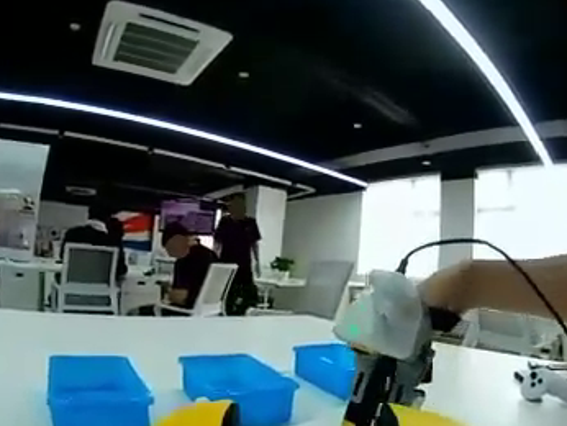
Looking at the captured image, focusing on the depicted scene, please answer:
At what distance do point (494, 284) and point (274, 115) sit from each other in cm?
362.6

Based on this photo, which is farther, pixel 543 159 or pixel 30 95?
pixel 543 159

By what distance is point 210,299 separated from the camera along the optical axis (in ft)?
7.83

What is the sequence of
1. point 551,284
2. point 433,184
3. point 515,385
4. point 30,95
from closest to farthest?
point 551,284, point 515,385, point 30,95, point 433,184

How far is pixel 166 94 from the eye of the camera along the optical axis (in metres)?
3.26

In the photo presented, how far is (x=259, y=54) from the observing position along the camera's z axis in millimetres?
2670

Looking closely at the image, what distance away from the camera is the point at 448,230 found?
4.20m

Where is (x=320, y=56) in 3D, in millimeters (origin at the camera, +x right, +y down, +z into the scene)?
(289, -1300, 2650)

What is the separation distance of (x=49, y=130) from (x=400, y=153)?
15.587 feet

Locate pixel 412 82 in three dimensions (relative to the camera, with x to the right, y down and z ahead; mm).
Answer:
(1154, -1216, 2865)

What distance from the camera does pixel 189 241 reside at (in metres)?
2.52

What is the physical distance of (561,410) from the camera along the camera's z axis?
14.10 inches

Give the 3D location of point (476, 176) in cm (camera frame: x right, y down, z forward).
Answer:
(255.1, -54.2, 410.4)

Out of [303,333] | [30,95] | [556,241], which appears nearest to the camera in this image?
[303,333]

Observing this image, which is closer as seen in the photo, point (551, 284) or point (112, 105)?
point (551, 284)

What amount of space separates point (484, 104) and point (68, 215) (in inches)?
225.99

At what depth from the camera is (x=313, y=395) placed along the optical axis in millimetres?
510

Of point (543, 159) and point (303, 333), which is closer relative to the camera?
point (303, 333)

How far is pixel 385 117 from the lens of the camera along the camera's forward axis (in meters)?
3.56

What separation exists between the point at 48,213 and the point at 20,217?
1772 millimetres

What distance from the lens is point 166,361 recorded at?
62.4 centimetres

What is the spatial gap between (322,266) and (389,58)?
183.1 centimetres

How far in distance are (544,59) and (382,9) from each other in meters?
1.47
